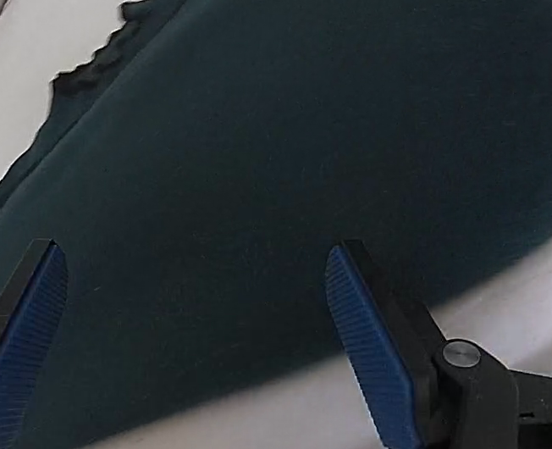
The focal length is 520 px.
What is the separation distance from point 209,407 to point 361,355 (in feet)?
0.410

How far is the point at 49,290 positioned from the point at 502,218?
121 millimetres

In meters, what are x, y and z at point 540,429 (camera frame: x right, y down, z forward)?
(0.042, 0.034, 0.072)

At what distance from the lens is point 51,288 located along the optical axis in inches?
4.00

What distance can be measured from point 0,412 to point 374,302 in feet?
0.217

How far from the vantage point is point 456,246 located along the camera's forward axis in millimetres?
151

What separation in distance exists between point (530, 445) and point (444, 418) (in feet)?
0.056

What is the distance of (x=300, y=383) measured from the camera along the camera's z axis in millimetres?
182

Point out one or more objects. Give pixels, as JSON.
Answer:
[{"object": "sweater", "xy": [339, 77]}]

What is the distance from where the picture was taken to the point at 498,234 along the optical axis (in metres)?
0.144

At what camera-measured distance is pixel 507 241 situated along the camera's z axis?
143mm

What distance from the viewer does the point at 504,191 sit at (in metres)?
0.145

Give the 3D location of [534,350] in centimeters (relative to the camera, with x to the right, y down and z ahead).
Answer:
(7.4, 3.9, 13.6)

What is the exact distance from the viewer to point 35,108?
1.660 ft

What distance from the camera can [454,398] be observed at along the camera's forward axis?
7.6 cm
